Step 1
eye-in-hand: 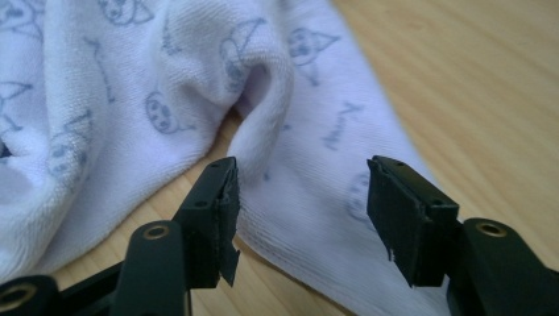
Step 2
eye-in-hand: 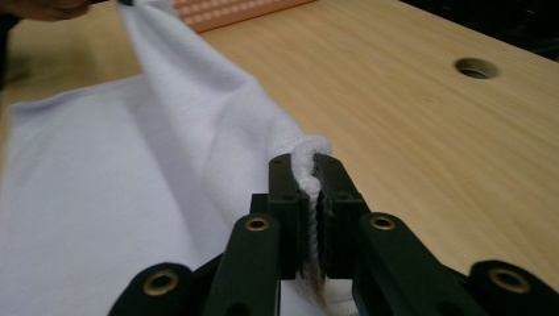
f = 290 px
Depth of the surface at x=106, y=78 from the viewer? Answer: About 0.368 meters from the camera.
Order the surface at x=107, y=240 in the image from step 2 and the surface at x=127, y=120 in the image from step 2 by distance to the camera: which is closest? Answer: The surface at x=107, y=240 in the image from step 2.
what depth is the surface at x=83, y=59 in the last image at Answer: Close to 0.403 meters.
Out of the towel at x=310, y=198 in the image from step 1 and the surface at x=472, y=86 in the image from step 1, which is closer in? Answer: The towel at x=310, y=198 in the image from step 1 is closest.
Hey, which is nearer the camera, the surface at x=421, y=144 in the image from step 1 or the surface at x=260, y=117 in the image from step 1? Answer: That's the surface at x=260, y=117 in the image from step 1.
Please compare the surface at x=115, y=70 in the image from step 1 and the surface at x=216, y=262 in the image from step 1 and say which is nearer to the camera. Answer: Looks like the surface at x=216, y=262 in the image from step 1.
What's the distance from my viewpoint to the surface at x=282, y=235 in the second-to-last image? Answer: Its depth is about 0.105 meters.
